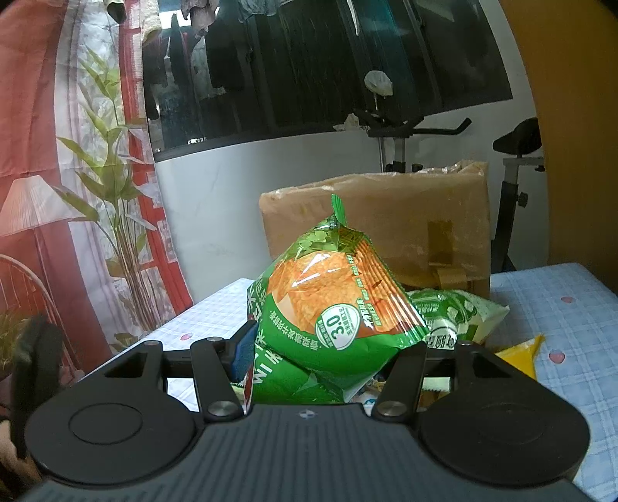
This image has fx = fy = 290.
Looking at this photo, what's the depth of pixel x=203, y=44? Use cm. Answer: Estimated at 125.5 cm.
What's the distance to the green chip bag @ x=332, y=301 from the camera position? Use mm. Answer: Depth: 98 mm.
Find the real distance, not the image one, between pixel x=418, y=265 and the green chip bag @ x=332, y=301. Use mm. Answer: About 246 mm, straight-line.
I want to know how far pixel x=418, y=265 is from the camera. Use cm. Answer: About 31.4 cm from the camera.
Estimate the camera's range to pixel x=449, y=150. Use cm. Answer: Its depth is about 127.7 cm.
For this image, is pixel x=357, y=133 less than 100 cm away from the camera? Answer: no
